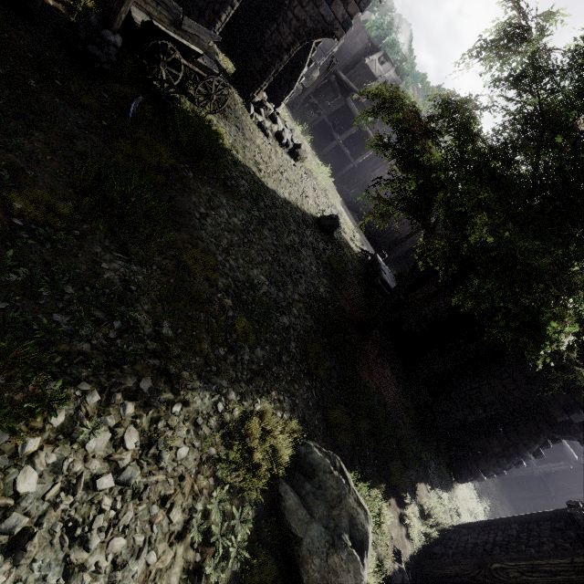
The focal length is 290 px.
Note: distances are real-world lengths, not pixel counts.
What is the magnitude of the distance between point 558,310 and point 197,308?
7.46m

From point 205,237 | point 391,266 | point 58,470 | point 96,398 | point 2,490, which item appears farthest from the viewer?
point 391,266

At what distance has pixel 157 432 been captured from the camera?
3.71m

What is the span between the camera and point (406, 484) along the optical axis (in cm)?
837

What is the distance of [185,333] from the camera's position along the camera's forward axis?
500 cm

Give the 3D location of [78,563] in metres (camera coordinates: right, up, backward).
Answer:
(-2.02, -2.58, -2.77)

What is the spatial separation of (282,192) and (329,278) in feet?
13.7

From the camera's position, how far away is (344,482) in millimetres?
4918

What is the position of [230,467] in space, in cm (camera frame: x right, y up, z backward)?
(-93, -264, -439)

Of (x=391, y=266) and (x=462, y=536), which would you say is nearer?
(x=462, y=536)

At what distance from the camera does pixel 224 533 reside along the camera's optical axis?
3.88m

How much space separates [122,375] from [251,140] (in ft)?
36.6

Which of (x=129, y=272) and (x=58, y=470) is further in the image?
(x=129, y=272)

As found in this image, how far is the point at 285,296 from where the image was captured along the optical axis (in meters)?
8.38

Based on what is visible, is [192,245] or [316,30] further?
[316,30]

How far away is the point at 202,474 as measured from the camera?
4047 millimetres

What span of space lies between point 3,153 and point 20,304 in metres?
2.42

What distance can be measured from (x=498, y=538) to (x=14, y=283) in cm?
1131

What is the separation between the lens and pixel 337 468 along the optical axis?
17.0 feet

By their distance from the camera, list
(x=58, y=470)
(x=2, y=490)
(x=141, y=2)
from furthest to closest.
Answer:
(x=141, y=2) > (x=58, y=470) > (x=2, y=490)

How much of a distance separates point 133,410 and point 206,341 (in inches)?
67.5

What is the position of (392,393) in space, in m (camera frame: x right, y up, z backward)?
(4.03, -4.07, -11.68)

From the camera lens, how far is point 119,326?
13.5 ft
